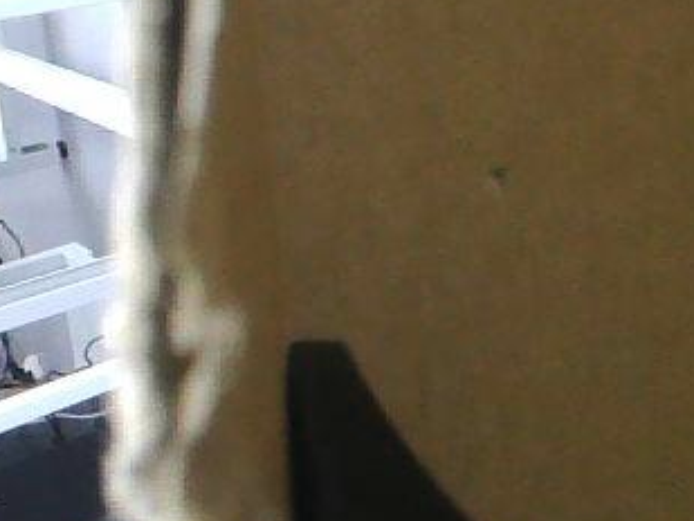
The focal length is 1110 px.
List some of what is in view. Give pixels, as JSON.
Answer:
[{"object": "board", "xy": [591, 55]}]

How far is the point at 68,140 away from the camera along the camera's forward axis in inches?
125.30

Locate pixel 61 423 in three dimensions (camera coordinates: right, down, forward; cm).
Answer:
(-63.6, 36.2, 249.9)

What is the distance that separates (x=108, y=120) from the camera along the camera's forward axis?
2.616m

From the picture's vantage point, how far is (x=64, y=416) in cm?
250.0

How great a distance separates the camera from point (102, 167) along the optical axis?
3018mm

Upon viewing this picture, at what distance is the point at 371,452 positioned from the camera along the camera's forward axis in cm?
9.4

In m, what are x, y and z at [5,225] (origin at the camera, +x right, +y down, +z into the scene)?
(-1.166, -0.116, 3.743)

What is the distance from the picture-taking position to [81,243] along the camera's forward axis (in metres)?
3.287

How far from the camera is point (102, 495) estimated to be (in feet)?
8.472

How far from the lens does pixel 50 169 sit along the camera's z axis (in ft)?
11.010
